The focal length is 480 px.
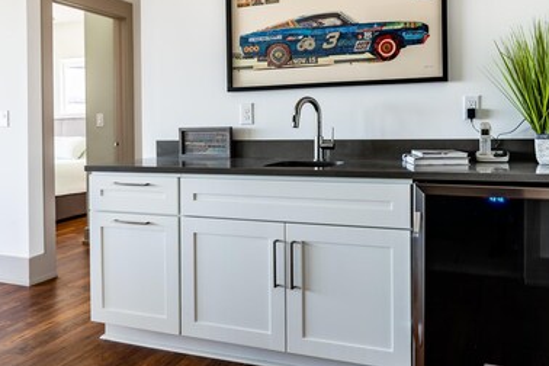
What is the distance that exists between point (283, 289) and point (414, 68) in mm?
1183

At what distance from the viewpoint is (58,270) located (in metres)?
3.64

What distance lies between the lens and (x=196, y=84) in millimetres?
2733

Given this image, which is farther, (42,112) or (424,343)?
(42,112)

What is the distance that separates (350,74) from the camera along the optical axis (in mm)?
2358

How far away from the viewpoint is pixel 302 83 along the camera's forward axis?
8.07ft

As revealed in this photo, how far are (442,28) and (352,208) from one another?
99cm

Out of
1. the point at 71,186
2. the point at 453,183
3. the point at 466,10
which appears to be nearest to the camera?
the point at 453,183

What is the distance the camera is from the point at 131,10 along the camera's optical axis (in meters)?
4.06

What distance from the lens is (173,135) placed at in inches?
111

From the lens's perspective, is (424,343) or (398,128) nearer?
(424,343)

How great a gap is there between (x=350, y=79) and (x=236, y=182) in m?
0.81

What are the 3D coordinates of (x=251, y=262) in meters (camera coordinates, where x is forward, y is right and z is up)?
(2.06, -0.09, -0.33)

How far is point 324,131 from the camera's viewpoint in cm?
246

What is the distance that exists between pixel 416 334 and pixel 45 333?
6.05 ft

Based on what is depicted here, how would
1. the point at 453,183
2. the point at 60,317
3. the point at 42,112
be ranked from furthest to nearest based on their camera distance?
1. the point at 42,112
2. the point at 60,317
3. the point at 453,183

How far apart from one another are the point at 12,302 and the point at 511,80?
3.01 m

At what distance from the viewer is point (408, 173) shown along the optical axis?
1.76 metres

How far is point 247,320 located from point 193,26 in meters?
1.63

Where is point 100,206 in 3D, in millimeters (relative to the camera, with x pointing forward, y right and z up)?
(2343, -825, -108)

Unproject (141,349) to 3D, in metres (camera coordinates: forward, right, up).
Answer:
(2.38, -0.63, -0.78)

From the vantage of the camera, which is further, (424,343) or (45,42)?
(45,42)

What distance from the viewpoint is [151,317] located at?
229cm
